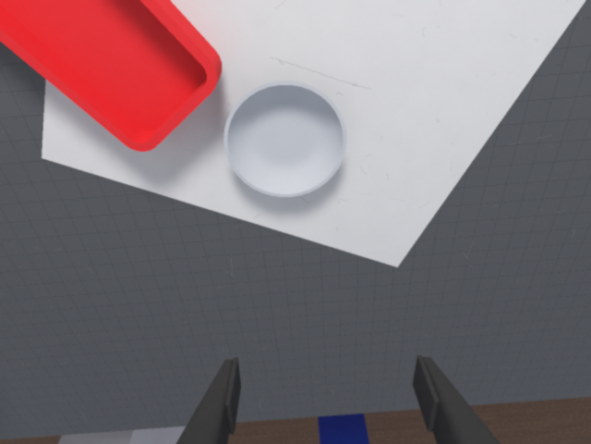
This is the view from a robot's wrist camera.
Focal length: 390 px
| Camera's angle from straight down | 34 degrees |
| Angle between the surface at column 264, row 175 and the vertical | 50 degrees |
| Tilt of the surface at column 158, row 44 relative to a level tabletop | 0 degrees |
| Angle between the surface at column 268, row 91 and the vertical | 42 degrees |
